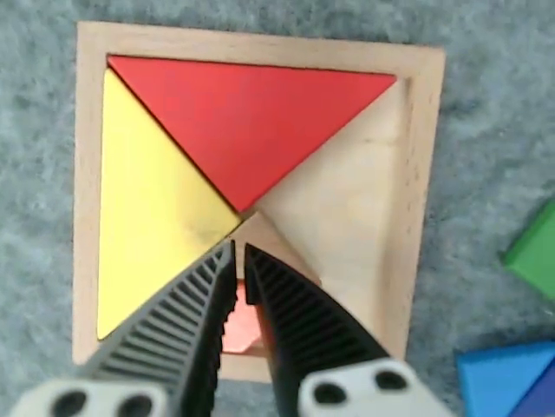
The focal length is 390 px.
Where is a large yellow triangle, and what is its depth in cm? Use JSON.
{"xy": [147, 208], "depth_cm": 13.7}
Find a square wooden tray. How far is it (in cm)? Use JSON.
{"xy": [425, 174], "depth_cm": 13.4}
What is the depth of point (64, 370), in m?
0.155
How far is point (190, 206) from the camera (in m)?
0.136
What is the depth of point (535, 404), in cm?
14.1
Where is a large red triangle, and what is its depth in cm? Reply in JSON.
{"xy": [251, 122], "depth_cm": 13.2}
